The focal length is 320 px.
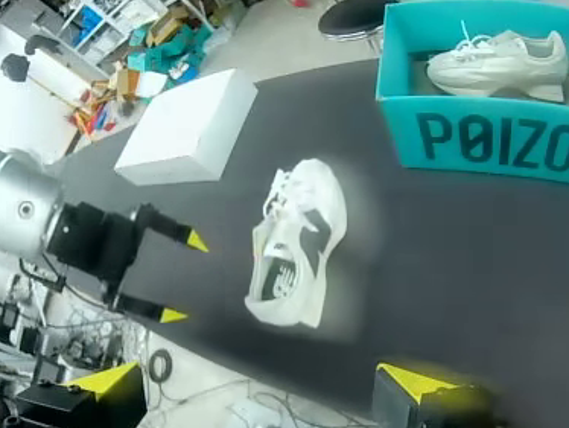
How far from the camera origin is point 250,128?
30.19 inches

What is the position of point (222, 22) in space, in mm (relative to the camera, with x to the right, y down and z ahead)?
(-631, -2141, 3056)

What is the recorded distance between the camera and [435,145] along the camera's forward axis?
43.4 centimetres

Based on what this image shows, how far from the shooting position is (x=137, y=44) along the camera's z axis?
3.096 meters

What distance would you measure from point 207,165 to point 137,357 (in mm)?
1524

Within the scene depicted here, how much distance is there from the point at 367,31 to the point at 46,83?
4830 mm

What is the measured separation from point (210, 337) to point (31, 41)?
518.3 centimetres

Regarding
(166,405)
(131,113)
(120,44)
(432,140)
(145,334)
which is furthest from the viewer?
(120,44)

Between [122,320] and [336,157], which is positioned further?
[122,320]

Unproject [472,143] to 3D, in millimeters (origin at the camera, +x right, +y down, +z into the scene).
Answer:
(268, -107, 396)

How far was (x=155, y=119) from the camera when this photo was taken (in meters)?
0.854

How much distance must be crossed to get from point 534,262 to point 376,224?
25.9 centimetres

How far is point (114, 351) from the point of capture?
68.86 inches

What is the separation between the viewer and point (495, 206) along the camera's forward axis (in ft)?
1.344

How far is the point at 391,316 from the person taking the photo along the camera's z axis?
1.379 ft

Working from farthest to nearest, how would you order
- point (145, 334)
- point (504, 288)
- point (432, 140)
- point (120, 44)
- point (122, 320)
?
point (120, 44), point (122, 320), point (145, 334), point (432, 140), point (504, 288)

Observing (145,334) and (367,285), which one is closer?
(367,285)

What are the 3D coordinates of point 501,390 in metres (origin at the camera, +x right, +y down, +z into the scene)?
(0.286, 0.213, 0.296)

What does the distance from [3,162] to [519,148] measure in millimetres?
617

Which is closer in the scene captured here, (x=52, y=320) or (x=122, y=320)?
(x=122, y=320)

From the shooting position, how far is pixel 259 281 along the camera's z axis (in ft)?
1.544

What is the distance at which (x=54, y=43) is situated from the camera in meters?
3.415

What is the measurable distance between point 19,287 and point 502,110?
438.9cm
